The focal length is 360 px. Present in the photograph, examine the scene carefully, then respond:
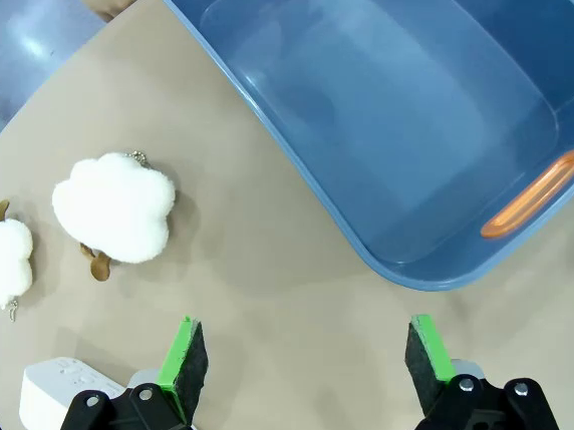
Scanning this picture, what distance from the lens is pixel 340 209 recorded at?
23.2cm

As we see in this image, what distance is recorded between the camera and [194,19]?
260mm

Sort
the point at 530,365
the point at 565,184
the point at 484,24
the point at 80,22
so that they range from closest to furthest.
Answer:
1. the point at 565,184
2. the point at 530,365
3. the point at 484,24
4. the point at 80,22

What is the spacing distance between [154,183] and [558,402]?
33.5cm

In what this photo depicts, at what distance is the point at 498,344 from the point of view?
208mm

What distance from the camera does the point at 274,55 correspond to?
0.255 meters

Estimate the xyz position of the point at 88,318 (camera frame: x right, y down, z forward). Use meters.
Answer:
(-0.161, 0.083, 0.258)

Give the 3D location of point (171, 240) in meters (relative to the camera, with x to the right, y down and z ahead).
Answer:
(-0.084, 0.018, 0.255)

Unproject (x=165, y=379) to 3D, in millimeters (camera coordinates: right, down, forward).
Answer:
(-37, 49, 98)

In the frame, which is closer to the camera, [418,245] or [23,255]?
[418,245]

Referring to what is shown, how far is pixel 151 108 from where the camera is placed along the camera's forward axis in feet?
0.898

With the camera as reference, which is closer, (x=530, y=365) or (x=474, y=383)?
(x=474, y=383)

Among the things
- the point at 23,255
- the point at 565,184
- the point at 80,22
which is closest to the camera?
the point at 565,184

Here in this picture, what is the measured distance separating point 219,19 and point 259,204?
0.160 metres

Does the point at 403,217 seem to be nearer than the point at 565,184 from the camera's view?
No

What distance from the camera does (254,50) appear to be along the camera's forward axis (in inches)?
10.17

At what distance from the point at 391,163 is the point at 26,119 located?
1.157 feet

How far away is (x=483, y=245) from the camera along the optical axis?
153mm

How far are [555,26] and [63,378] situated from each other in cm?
41.5

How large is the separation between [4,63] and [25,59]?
21.7 centimetres

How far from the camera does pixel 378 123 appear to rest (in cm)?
23.6

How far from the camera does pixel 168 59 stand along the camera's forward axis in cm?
27.9

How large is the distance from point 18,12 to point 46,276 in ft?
7.344
